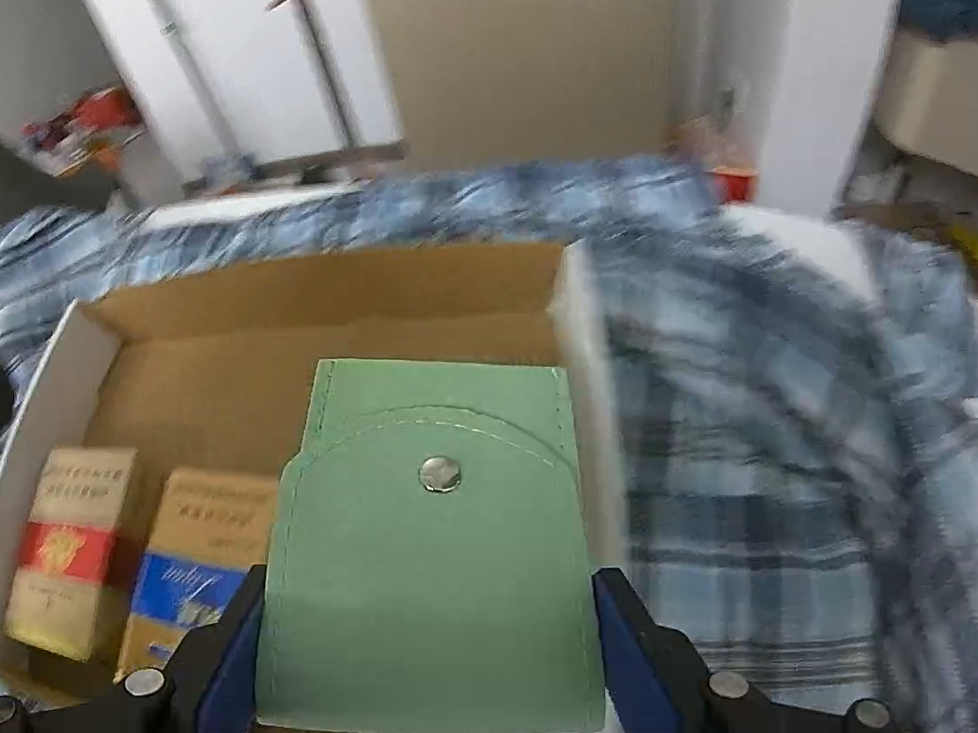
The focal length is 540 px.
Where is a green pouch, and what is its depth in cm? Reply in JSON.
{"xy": [420, 611], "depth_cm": 10.2}
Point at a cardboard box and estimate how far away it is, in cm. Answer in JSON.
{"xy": [194, 369], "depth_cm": 24.1}
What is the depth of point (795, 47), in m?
0.652
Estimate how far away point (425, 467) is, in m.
0.120
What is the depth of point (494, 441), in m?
0.125
